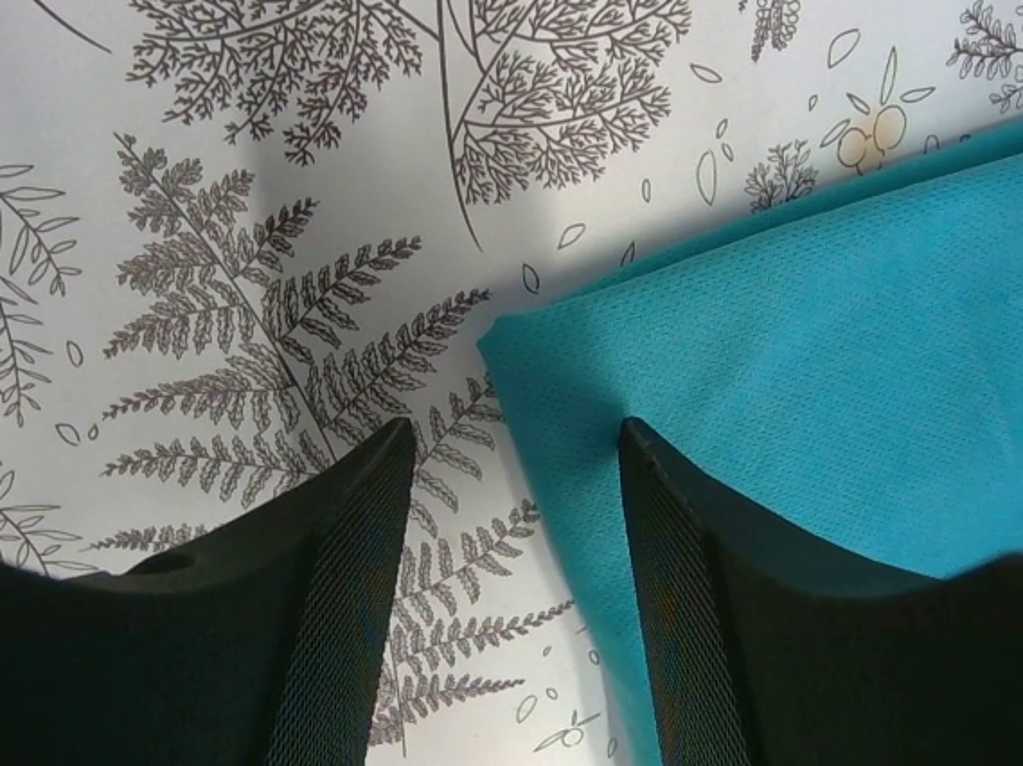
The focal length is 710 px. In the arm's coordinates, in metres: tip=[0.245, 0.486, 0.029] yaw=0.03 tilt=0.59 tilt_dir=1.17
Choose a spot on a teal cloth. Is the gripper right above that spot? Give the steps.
Teal cloth: at (869, 353)
Where the gripper would land: (513, 433)
Error right in the picture ≈ 0.080 m
Error up in the picture ≈ 0.013 m
Picture right, in the arm's axes = (cos(yaw), sin(yaw)) = (cos(0.03), sin(0.03)) = (1.000, 0.030)
Picture up, in the arm's axes = (-sin(yaw), cos(yaw)) = (-0.030, 1.000)
Move = error right × picture right + error up × picture up = 0.080 × (1.000, 0.030) + 0.013 × (-0.030, 1.000) = (0.080, 0.015) m
New position = tip + move = (0.245, 0.486) + (0.080, 0.015) = (0.325, 0.501) m
Length of the move = √(0.080² + 0.015²) = 0.081 m
Lined up (within 0.02 m)? 0.081 ≥ 0.02, so no
